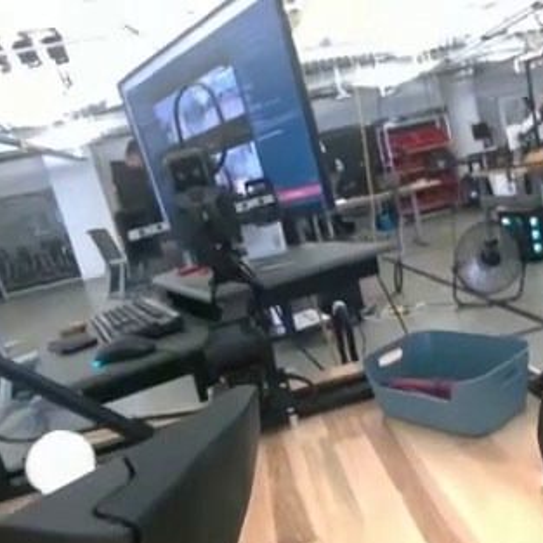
Q: Does the white globe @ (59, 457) fall inside the right half of the frame?
A: No
Q: To put the white globe at the image centre by sliding the object itself, should it move right or left?
A: Right
